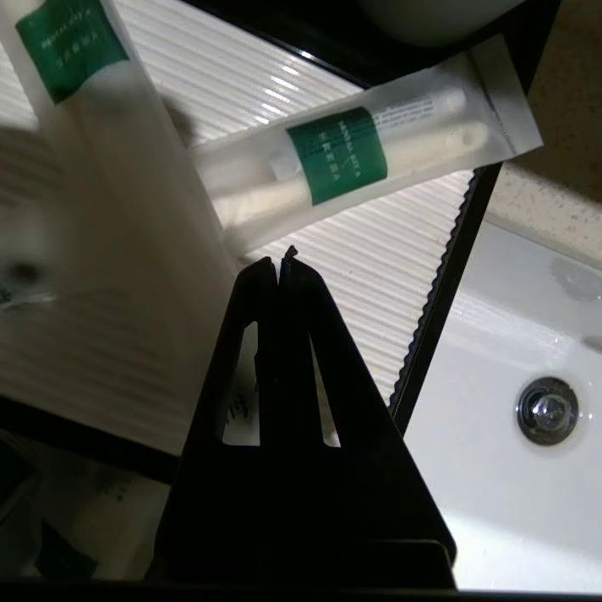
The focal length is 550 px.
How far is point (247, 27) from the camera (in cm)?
20.3
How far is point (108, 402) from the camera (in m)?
0.185
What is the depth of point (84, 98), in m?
0.169
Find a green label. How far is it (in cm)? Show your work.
Position in the image: (68, 36)
Edge pixels: (33, 60), (108, 21)
Size in pixels = √((108 - 33)² + (60 - 21)²) = 85 px
Physical size ≈ 2.7 cm
Distance = focal length · physical size / size in pixels = 550 · 2.7 / 85 = 17.5 cm
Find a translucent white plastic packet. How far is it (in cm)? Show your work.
Position in the image: (440, 123)
Edge pixels: (348, 97), (384, 193)
Size in pixels = √((384 - 348)² + (193 - 97)²) = 103 px
Physical size ≈ 3.8 cm
Distance = focal length · physical size / size in pixels = 550 · 3.8 / 103 = 20.3 cm
